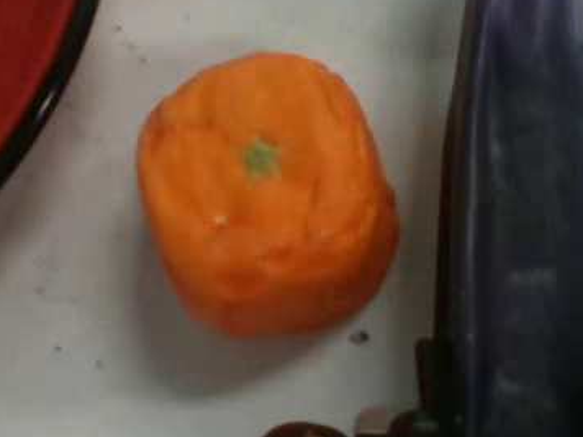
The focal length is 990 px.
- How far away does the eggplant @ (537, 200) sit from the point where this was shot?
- 17.5 cm
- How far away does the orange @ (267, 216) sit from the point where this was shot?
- 19.8 cm
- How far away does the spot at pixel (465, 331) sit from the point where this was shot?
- 17.0 cm
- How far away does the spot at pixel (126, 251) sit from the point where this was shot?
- 25.2 cm
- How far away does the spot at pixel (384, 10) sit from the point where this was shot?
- 25.4 cm
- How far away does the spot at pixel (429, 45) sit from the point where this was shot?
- 25.1 cm
